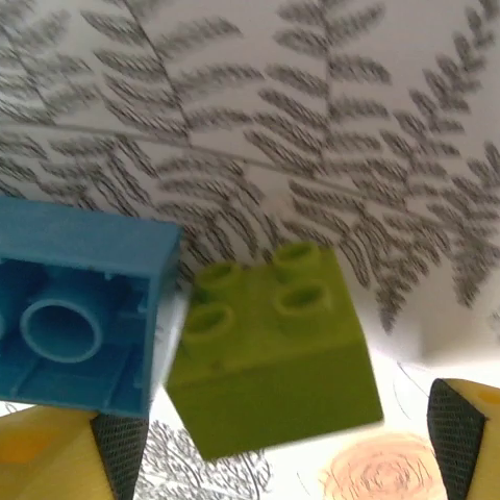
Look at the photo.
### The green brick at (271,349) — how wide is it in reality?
around 3.0 cm

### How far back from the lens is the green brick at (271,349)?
around 6.1 cm

